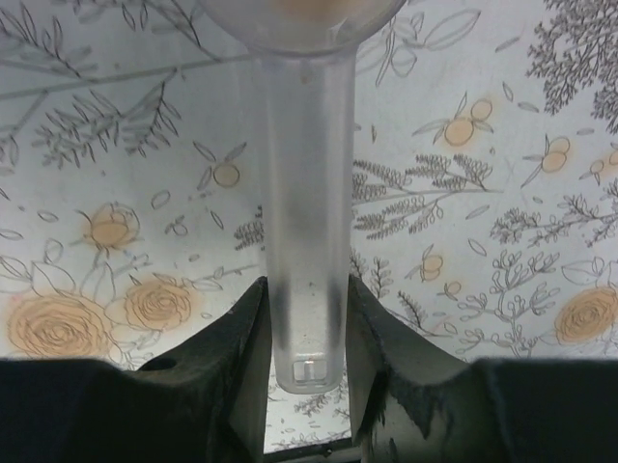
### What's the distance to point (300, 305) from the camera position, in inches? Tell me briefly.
Point (300, 305) is at a depth of 4.7 in.

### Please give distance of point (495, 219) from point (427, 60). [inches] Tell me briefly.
Point (427, 60) lies at a distance from point (495, 219) of about 3.1 in.

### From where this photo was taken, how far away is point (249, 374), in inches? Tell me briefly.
From where the picture was taken, point (249, 374) is about 3.3 in away.

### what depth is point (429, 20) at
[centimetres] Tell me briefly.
Point (429, 20) sits 13.9 cm from the camera.

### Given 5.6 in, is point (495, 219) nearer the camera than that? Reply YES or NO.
NO

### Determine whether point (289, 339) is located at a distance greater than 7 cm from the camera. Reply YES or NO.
YES

